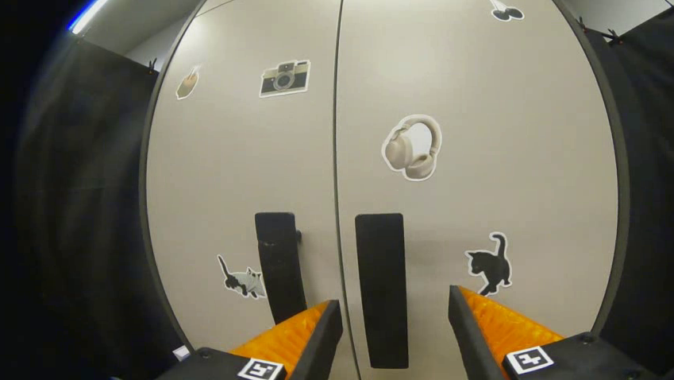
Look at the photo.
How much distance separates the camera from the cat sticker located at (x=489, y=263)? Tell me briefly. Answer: I'd estimate 6.7 inches.
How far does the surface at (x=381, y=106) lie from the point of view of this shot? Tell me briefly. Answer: Roughly 7.8 inches from the viewpoint.
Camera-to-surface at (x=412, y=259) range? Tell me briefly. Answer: About 7.4 inches from the camera.
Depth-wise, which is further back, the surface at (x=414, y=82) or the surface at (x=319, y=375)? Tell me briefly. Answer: The surface at (x=414, y=82) lies farther out.
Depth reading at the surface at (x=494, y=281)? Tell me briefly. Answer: Close to 6.6 inches.
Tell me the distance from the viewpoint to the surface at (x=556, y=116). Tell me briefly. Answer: I'd estimate 6.0 inches.
